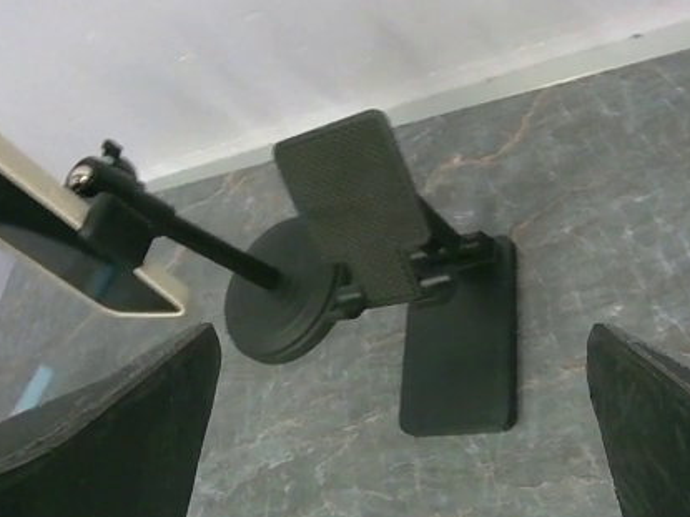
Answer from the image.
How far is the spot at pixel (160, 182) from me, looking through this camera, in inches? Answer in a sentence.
From the lens, the spot at pixel (160, 182) is about 27.1 in away.
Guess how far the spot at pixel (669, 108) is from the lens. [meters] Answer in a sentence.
The estimated depth of the spot at pixel (669, 108) from the camera is 0.352 m.
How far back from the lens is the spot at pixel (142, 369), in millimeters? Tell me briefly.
The spot at pixel (142, 369) sits 119 mm from the camera.
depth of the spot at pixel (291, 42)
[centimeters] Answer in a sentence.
The spot at pixel (291, 42) lies at roughly 48.7 cm from the camera.
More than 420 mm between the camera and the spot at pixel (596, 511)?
nope
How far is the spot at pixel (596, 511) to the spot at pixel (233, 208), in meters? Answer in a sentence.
Measured point to point, the spot at pixel (596, 511) and the spot at pixel (233, 208) are 0.393 m apart.
